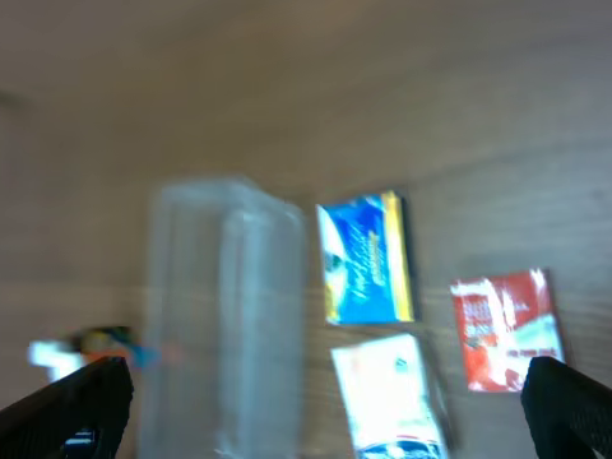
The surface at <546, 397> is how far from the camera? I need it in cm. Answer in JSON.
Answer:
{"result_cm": 8.3}
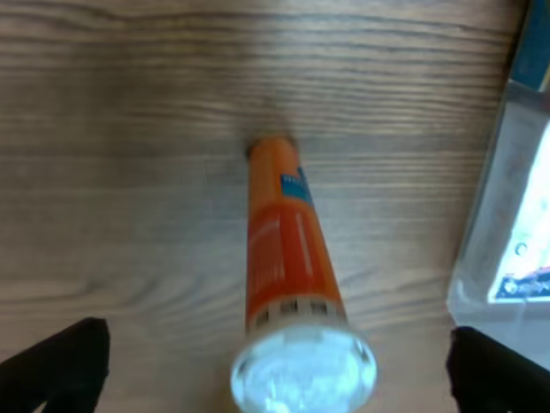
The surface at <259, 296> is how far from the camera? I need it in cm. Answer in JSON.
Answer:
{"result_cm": 9.7}
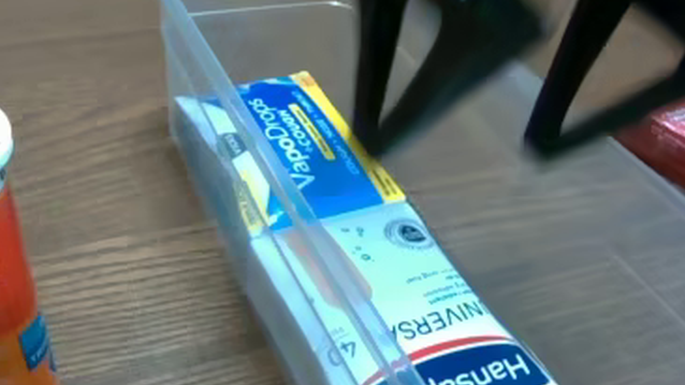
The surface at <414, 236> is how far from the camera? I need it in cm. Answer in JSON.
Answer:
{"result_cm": 26.3}
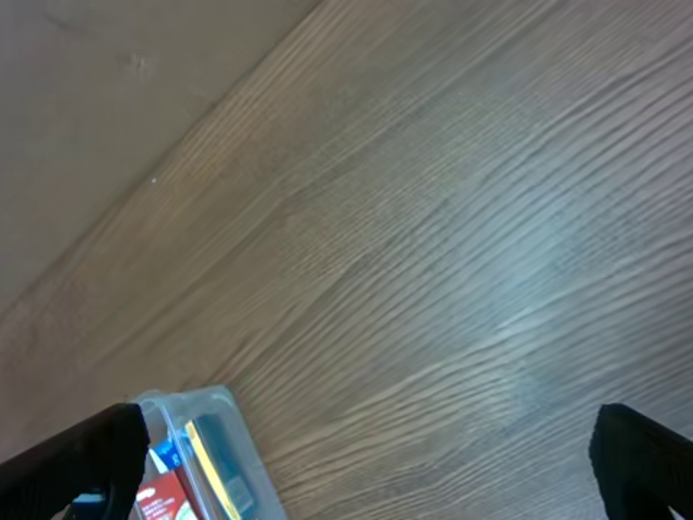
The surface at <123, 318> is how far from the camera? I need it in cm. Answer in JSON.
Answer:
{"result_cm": 61.9}
